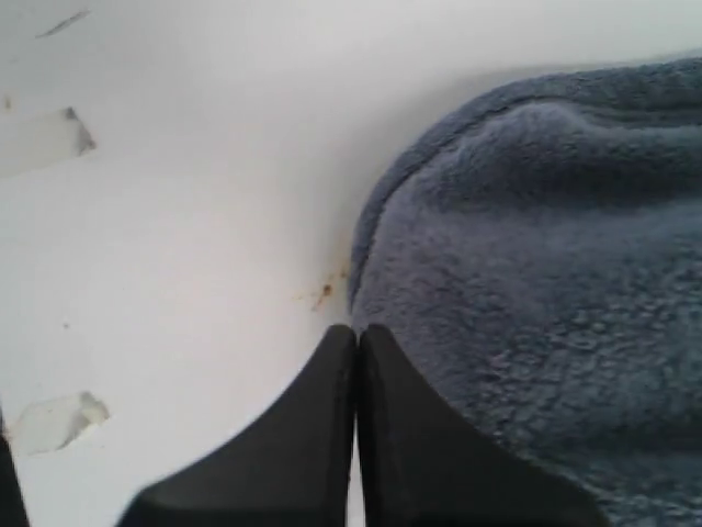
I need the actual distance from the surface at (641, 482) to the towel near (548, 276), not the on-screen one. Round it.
About 5 centimetres
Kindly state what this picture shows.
The picture shows a black gripper positioned over a white, marked surface at the edge of a dark grey-blue, fluffy cloth.
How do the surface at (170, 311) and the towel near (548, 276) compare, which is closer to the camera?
The towel near (548, 276)
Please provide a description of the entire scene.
A dark grey-blue, fluffy folded cloth lies on a white surface and extends beyond the right side of the view. The surface bears small brown marks beside the cloth and, on the left, pale patches with darker bits at their edges. Two black gripper fingers rise from the bottom of the image, meeting near the edge of the cloth.
